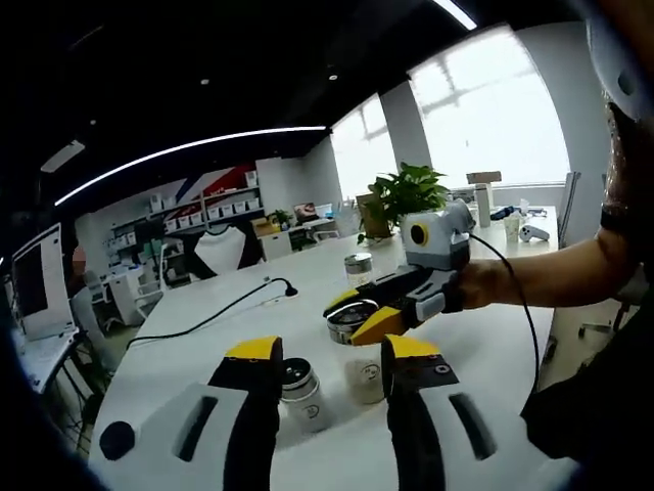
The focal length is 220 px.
If I'm looking through this camera, how far away is the white worktop @ (480, 338)? Reply in plain English.
=> From the lens, the white worktop @ (480, 338) is about 0.25 meters away.
i need the depth for the small capped jar @ (299, 389)
Reply in plain English.
=> The image puts the small capped jar @ (299, 389) at a depth of 0.16 meters.
How far is point (346, 214) from me, looking through this camera? Reply in plain English.
=> The range from the camera to point (346, 214) is 1.90 meters.
Tell me the distance between the camera and point (245, 240). Reply in plain English.
=> The distance from the camera to point (245, 240) is 1.21 meters.
Point (418, 125) vs point (409, 235): is the first one nearer the camera?
=> no
What's the range from the camera to point (429, 96)? Reply in plain English.
=> Seen from the camera, point (429, 96) lies at a depth of 2.07 meters.
Answer this for the image: point (328, 292) closer to the camera than point (460, 157)?
=> yes
Measure the small capped jar @ (299, 389) to the white worktop @ (480, 338), straight line. Reply in plain English.
=> As the crow flies, the small capped jar @ (299, 389) to the white worktop @ (480, 338) is 0.27 meters.
